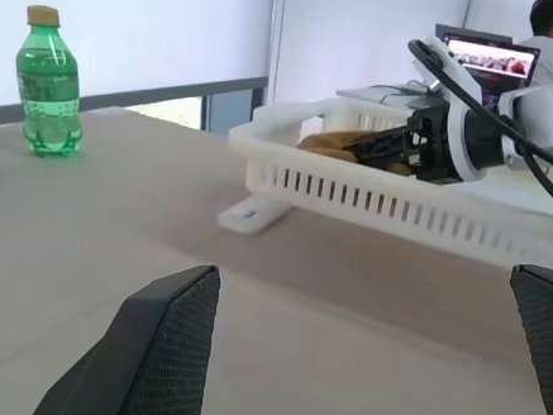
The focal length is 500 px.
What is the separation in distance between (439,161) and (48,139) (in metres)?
0.437

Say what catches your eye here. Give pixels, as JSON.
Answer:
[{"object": "laptop", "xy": [492, 56]}]

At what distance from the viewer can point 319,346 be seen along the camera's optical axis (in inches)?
12.36

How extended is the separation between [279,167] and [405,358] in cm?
16.5

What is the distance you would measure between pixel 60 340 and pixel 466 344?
26.0 cm

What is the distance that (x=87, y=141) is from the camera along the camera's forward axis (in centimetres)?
66.5

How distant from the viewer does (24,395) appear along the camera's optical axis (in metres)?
0.260

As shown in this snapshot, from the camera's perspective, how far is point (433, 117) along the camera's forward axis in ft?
1.204

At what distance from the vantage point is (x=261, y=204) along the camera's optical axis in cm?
50.0

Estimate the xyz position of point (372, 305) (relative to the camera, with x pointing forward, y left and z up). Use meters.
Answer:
(0.365, -0.072, -0.073)

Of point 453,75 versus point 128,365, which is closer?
point 128,365

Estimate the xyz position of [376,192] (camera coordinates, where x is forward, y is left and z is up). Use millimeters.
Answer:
(345, -70, 10)

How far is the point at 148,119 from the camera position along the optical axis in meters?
0.789

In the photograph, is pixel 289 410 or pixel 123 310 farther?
pixel 289 410

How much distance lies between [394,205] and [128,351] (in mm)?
295

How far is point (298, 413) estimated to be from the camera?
25.8 centimetres

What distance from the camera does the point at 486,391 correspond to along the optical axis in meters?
0.283
